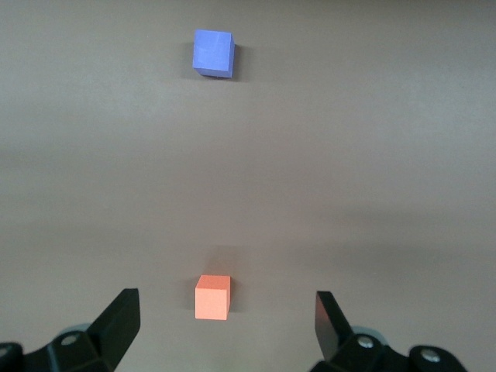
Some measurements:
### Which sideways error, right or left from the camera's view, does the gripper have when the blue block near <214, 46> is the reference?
Right.

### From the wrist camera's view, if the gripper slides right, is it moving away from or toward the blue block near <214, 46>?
Away from.

